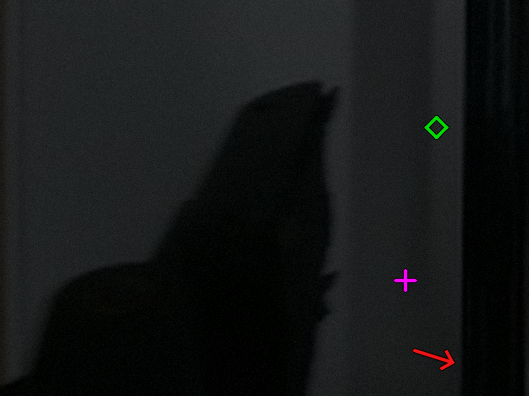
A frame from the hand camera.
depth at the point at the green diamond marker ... 14.8 centimetres
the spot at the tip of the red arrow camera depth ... 15.0 centimetres
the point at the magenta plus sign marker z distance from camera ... 14.7 centimetres
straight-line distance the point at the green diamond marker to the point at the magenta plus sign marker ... 2.7 centimetres
